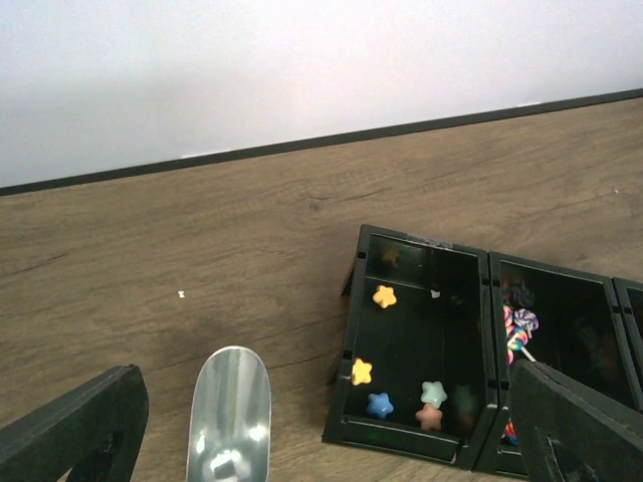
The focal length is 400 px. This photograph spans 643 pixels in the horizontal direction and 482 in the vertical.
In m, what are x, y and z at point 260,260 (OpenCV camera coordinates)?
(-0.069, 0.017, 0.418)

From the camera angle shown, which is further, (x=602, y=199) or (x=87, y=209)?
(x=602, y=199)

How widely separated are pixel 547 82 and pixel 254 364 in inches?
24.85

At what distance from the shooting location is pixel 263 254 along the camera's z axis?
0.422 meters

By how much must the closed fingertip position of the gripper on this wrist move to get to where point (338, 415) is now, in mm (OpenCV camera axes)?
(9, 94, 199)

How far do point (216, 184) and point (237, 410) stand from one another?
0.878ft

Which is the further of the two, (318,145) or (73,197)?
(318,145)

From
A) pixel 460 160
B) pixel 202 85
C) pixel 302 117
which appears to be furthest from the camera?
pixel 460 160

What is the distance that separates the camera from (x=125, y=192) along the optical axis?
442mm

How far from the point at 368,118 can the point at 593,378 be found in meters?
0.403

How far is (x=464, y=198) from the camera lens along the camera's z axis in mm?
505

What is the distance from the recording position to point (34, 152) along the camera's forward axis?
1.367 feet

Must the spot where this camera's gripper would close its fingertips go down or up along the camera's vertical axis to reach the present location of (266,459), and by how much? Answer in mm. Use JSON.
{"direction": "down", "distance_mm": 124}

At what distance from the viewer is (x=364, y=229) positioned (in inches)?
14.12

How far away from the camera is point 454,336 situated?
1.216 ft

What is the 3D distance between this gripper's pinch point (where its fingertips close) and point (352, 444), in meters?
0.242

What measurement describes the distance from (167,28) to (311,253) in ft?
0.845

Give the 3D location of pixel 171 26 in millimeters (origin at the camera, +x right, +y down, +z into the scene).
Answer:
(-143, -202, 360)

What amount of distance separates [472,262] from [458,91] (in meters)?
0.322

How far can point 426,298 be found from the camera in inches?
16.30

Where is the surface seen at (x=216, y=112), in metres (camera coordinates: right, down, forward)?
(-0.127, -0.153, 0.456)

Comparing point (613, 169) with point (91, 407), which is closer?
point (91, 407)

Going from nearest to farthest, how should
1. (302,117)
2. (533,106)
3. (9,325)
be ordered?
1. (9,325)
2. (302,117)
3. (533,106)

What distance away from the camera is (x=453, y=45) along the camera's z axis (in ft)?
1.630

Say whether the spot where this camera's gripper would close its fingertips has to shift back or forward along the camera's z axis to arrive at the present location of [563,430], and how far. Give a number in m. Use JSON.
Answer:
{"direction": "back", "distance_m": 0.020}

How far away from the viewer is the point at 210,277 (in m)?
0.400

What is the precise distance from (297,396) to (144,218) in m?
0.250
